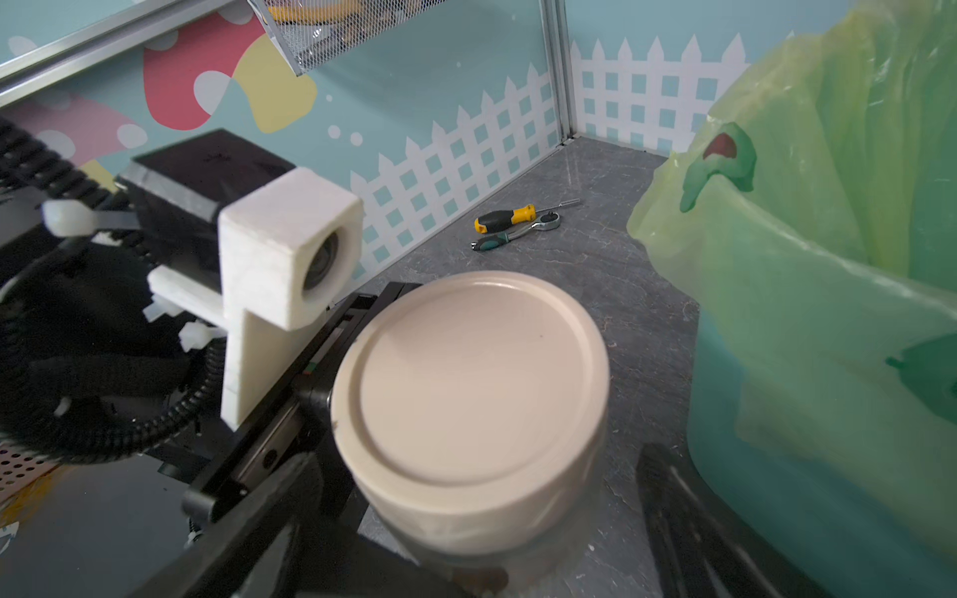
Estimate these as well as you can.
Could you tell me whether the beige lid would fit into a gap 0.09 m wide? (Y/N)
Y
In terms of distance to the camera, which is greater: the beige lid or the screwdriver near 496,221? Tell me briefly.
The screwdriver is further away.
